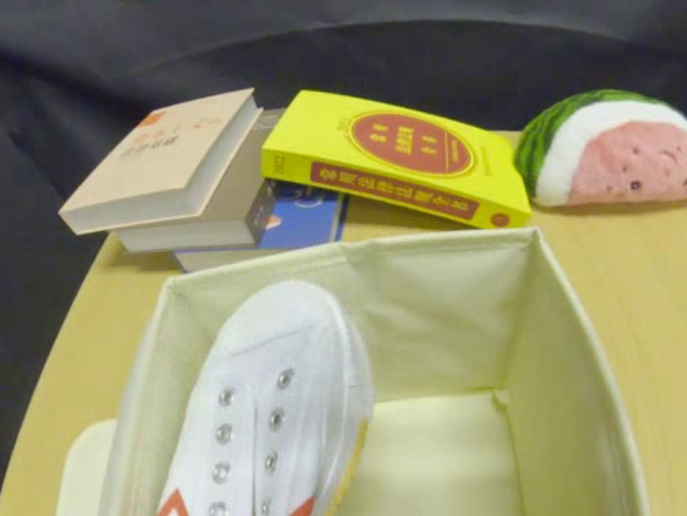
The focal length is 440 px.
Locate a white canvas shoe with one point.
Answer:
(263,435)

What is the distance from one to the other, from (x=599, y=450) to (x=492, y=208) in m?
0.311

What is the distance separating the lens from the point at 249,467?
0.132 metres

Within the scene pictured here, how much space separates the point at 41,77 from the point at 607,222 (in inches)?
35.19

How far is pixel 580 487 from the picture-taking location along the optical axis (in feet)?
0.486

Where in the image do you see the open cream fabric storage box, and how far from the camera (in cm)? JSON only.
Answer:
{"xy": [565, 449], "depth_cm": 17.1}

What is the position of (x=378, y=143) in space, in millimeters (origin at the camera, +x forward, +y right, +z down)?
(441, 38, -136)

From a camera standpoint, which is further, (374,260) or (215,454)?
(374,260)

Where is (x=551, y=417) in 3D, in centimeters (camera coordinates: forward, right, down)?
(19.4, 10.9, 8.5)

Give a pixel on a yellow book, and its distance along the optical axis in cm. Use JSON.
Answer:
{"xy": [400, 157], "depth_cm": 42.9}

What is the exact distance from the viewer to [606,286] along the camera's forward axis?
14.91 inches

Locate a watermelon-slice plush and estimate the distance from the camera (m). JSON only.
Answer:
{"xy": [613, 149], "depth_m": 0.401}

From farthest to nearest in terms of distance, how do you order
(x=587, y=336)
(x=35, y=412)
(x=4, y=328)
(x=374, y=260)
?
(x=4, y=328) > (x=35, y=412) > (x=374, y=260) > (x=587, y=336)

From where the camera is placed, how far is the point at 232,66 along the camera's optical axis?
63.8cm

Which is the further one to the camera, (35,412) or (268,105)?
(268,105)

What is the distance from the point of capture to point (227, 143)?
1.506 feet

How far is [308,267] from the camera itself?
8.53 inches

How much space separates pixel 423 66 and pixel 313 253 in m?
0.570

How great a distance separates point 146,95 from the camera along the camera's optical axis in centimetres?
65.9

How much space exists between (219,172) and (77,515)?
382 mm

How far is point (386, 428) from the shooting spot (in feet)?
0.943
